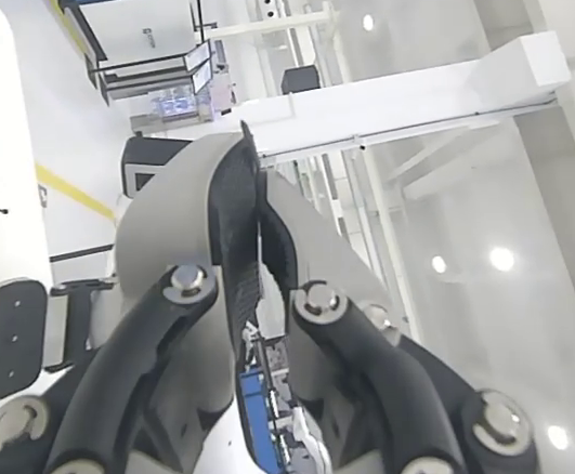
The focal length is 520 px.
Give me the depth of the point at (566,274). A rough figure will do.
Around 11 ft.
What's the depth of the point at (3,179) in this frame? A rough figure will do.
Around 2 ft.
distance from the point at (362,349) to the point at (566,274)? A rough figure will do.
Around 12 ft.
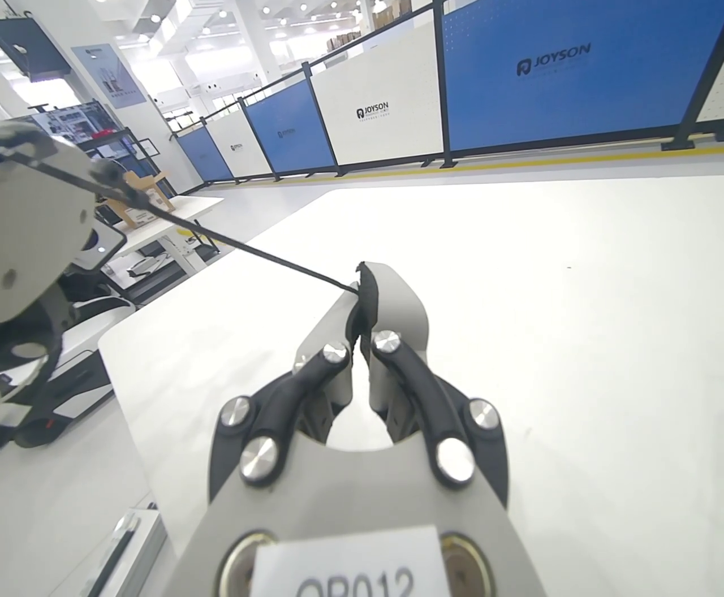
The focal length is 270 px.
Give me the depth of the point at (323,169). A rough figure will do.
Around 10 ft.
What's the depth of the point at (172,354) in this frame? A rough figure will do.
Around 1 ft.
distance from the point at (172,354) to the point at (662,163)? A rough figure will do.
Around 8 ft.
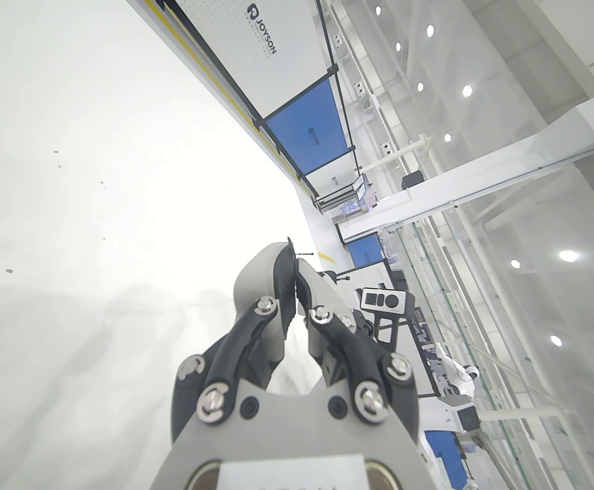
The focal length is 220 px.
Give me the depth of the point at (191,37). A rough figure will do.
Around 5 ft.
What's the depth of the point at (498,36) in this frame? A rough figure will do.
Around 8 ft.
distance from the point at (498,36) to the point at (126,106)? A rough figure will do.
Around 14 ft.
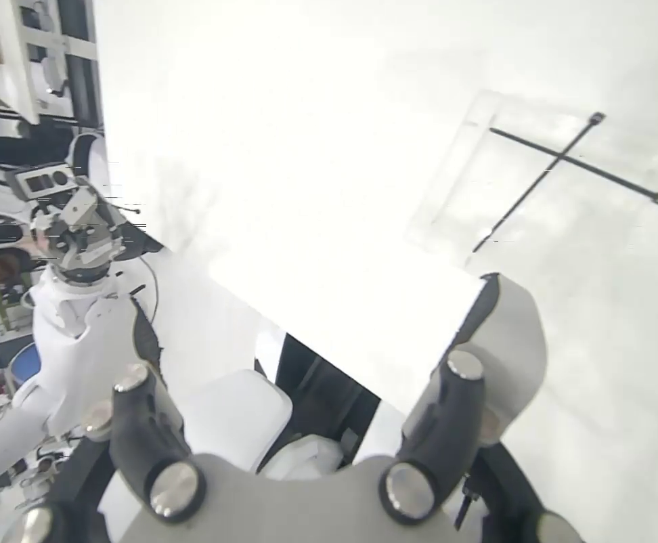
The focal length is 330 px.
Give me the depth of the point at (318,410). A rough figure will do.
Around 3 ft.
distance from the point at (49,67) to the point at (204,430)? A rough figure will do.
Around 10 ft.
